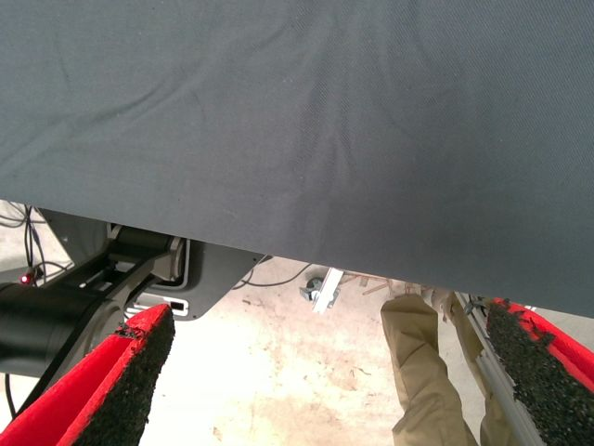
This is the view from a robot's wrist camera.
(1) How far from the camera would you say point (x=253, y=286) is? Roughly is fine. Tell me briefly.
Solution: Roughly 134 cm from the viewpoint.
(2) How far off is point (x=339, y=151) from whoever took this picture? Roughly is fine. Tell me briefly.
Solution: 22 cm, roughly.
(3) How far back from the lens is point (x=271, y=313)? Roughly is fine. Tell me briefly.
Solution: Somewhere near 140 cm.
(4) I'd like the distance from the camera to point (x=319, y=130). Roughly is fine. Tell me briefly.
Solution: It's about 22 cm away.
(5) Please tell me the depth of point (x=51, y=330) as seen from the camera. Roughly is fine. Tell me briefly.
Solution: Depth: 47 cm.
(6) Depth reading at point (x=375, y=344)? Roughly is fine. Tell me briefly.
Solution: 145 cm or so.
